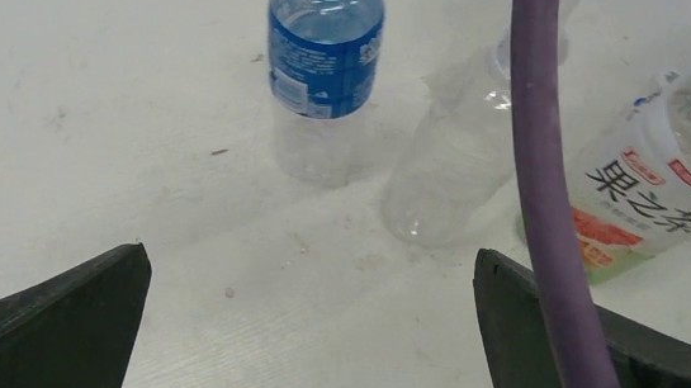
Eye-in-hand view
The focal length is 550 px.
Along the gripper's axis, how far is the blue-labelled bottle at (x=326, y=50) ahead of the jaws? (in cm) Roughly is fine. Just the number.
15
Project the fingertip-to-wider orange-and-green-labelled bottle at (x=681, y=175) vector onto the approach axis: how long is it? (in cm) Roughly is fine. Just the number.
10
Which way should I jog the tool to line it up with the wider orange-and-green-labelled bottle at (x=681, y=175), left or right?
right
